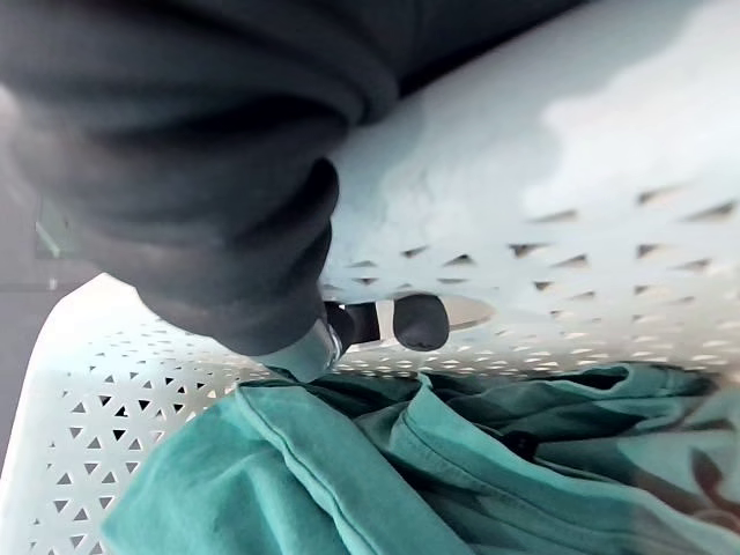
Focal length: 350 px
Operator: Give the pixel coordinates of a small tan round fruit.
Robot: I can't see the small tan round fruit here.
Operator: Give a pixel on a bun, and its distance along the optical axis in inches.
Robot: I'd need a view that shows the bun, and this one doesn't.
